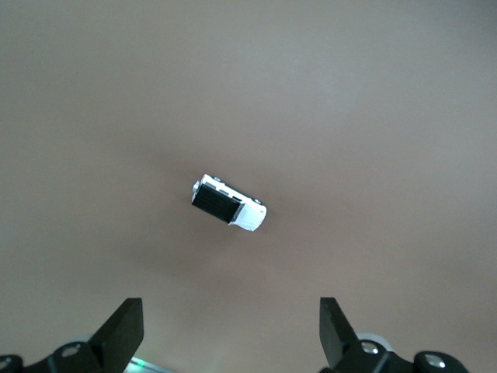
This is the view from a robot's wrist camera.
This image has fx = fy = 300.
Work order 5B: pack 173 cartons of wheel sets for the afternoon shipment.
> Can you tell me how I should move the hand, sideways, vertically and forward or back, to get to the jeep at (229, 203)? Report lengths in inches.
Left 1.0 in, then up 0.4 in, then forward 12.9 in
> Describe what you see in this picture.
A small white and black toy vehicle sits alone on a plain greyish-beige surface, with two black gripper fingers at the bottom edge of the view.
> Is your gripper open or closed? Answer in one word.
Open
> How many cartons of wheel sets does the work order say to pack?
173 cartons
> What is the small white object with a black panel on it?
A toy vehicle
